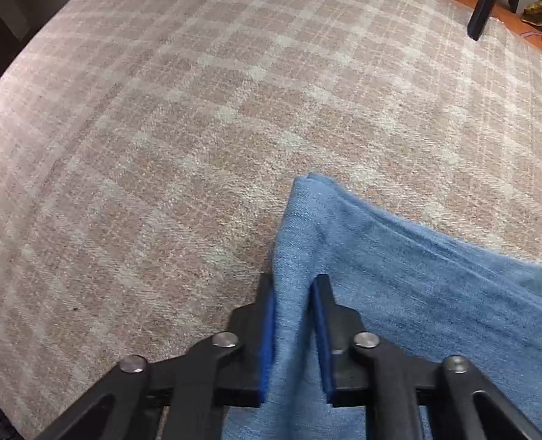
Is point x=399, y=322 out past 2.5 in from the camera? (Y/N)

Y.

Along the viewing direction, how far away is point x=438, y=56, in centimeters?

19.4 cm.

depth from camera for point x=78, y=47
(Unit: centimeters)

24.6 cm.

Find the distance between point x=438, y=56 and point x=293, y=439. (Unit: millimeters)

280 mm.

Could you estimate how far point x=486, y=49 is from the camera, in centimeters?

19.5 cm.

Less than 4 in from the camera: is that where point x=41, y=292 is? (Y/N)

N.

